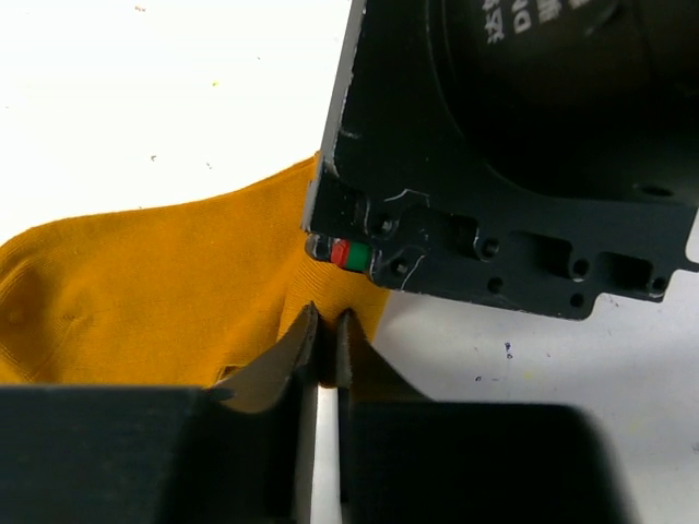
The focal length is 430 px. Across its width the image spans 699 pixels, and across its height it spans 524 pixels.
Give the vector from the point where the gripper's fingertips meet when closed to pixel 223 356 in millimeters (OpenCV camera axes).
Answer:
(-44, 19, 22)

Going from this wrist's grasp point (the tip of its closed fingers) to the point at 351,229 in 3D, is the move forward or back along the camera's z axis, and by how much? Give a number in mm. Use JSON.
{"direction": "back", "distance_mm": 77}

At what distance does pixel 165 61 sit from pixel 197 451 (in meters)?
0.21

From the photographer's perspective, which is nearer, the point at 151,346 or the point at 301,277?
the point at 301,277

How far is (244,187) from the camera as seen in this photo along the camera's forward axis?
0.18m

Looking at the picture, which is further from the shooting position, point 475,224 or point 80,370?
point 80,370

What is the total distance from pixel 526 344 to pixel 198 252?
0.14 meters

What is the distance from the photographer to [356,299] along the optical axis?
0.14m

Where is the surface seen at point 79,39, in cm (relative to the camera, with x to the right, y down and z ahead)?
(-12.8, -10.8, 20.2)

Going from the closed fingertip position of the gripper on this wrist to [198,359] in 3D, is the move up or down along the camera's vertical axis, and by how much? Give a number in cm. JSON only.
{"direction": "down", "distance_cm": 2.1}

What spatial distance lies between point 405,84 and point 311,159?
0.12 metres

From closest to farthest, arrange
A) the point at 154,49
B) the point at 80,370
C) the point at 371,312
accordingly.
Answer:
the point at 371,312
the point at 80,370
the point at 154,49

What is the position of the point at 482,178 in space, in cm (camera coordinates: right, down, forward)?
(2.2, -1.4, 7.0)

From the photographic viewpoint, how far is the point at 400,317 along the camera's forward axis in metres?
0.17

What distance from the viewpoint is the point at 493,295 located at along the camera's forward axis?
8.0 cm

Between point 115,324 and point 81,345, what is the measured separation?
0.055 ft

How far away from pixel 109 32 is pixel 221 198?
10.4cm

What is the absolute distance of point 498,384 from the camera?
165mm

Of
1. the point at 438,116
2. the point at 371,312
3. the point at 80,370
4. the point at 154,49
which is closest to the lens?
the point at 438,116

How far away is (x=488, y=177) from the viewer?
2.76 inches

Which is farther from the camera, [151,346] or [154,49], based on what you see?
[154,49]

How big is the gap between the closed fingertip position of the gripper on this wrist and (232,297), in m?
0.05

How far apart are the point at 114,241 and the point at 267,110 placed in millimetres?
87

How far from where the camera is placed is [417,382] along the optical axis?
0.17 metres

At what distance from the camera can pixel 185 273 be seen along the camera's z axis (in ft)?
0.58

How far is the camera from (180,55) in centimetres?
19.7

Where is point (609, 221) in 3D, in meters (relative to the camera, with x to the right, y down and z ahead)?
(0.048, -0.008, 0.078)
